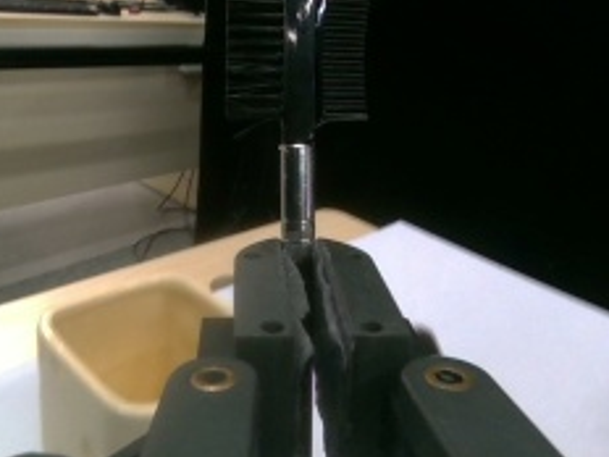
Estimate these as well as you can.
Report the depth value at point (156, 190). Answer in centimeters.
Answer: 206.8 centimeters
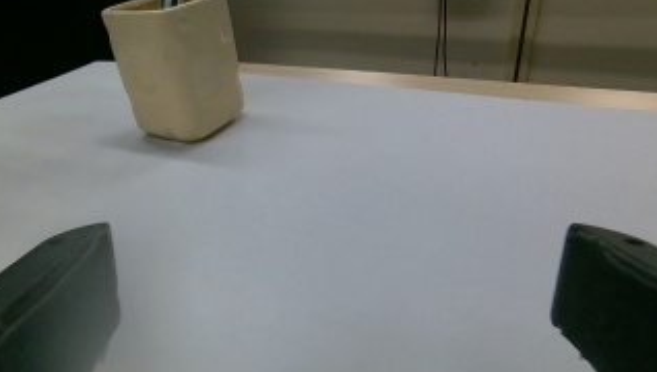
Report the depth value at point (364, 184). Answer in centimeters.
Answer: 30.2 centimeters
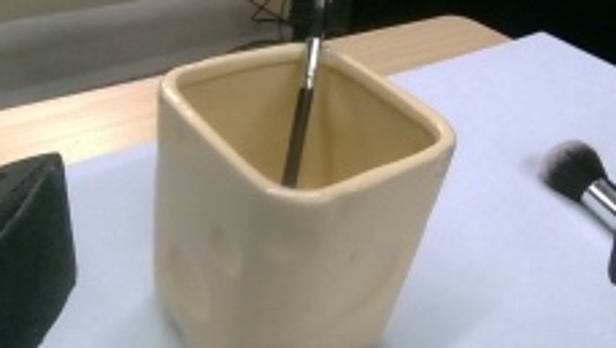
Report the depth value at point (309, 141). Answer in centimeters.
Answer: 25.0 centimeters
